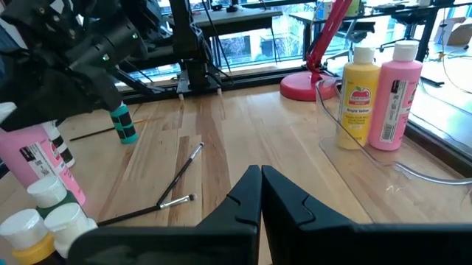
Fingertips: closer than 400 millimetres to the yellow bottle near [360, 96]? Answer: Yes
